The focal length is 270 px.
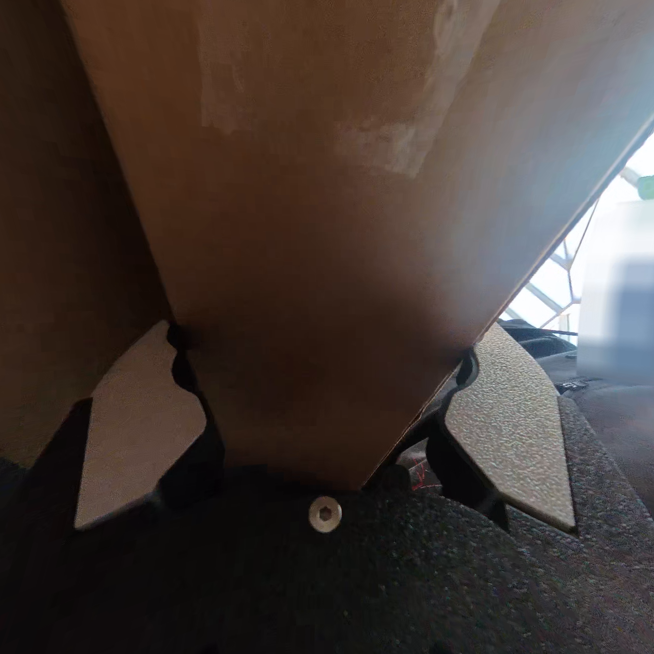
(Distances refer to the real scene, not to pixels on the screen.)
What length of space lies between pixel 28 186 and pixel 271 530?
122mm

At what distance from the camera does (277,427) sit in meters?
0.148

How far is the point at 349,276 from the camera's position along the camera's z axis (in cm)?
8.2

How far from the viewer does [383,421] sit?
0.130 metres

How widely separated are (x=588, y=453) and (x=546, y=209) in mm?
57

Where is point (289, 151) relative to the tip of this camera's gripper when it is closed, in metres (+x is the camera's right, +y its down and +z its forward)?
(-0.008, -0.031, -0.081)

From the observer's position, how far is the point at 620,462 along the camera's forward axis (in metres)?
0.205

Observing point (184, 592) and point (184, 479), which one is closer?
point (184, 592)

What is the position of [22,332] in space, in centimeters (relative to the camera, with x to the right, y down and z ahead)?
(-11.5, 0.2, 10.4)

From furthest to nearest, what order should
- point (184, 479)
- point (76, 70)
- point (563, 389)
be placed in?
point (563, 389) > point (76, 70) > point (184, 479)

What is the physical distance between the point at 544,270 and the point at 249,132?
6278 millimetres

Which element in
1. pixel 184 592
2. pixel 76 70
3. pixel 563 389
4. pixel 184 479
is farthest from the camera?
pixel 563 389

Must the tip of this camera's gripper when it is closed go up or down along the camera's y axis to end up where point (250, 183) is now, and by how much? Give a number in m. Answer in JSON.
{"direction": "up", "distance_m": 0.027}

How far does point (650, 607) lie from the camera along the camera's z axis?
0.043 meters

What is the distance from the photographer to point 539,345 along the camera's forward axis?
394mm

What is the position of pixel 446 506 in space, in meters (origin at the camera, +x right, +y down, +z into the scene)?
(0.022, 0.033, 0.051)

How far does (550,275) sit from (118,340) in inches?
243.35

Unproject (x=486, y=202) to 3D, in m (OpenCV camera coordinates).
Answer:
(0.037, -0.029, 0.064)

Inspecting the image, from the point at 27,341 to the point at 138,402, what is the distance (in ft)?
0.236

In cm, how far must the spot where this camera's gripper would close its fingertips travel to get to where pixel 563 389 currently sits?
30.0

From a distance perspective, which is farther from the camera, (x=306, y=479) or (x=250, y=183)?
(x=306, y=479)

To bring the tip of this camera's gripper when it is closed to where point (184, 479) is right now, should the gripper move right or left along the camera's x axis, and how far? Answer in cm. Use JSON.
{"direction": "left", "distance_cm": 3.2}

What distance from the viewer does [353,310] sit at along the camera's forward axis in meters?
0.090

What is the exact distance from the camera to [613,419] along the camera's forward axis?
235 millimetres

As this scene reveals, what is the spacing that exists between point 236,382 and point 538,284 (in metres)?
6.277

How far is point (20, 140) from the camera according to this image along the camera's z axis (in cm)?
8.2

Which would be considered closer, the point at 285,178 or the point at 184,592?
the point at 184,592
